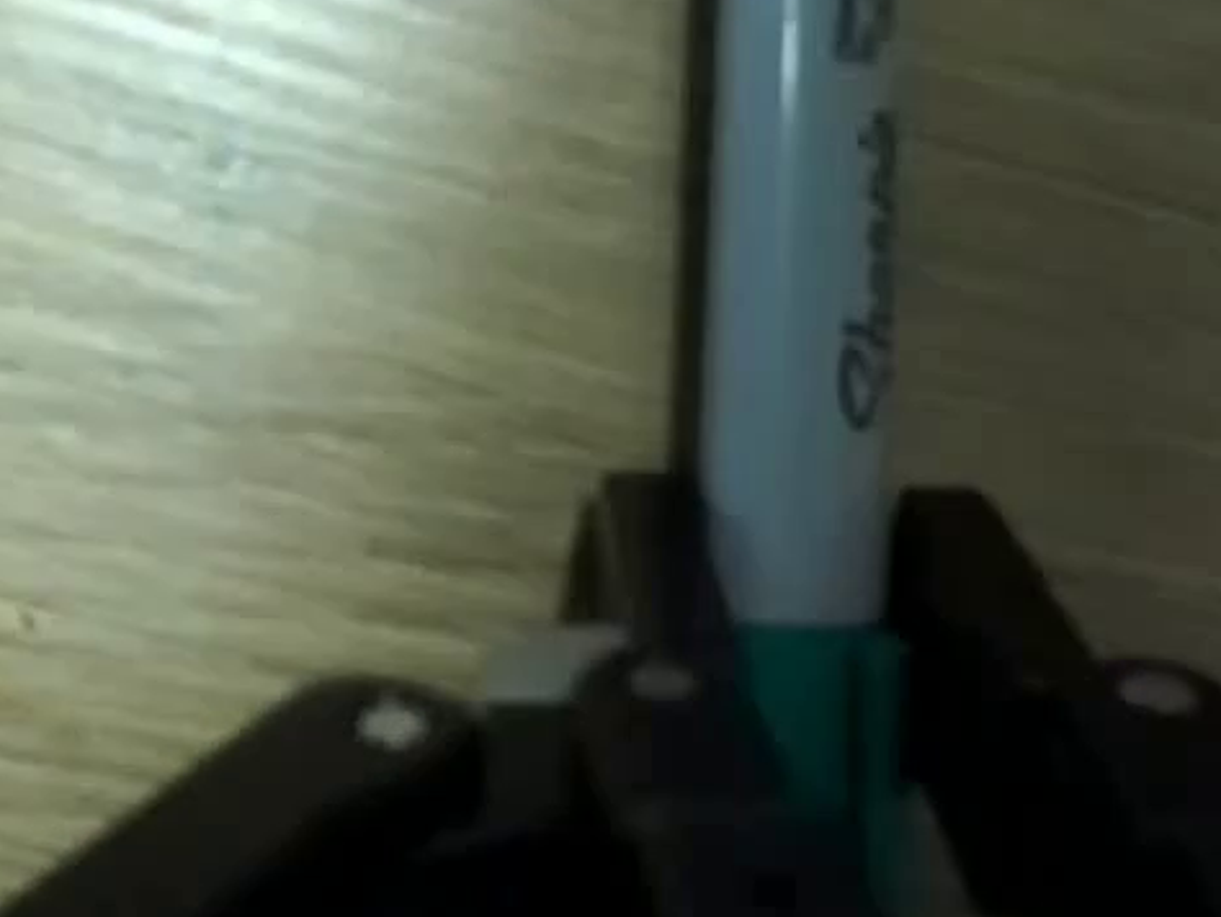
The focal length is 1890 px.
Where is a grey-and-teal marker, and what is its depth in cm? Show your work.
Location: (799, 235)
Edges: (707, 245), (892, 245)
Size in the image = 892 - 707 = 185 px
Physical size: about 1.6 cm
Depth = focal length * physical size / size in the image = 1890 * 1.6 / 185 = 16.3 cm
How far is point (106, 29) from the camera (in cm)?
18.0
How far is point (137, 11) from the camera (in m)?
0.181
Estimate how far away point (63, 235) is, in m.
0.180
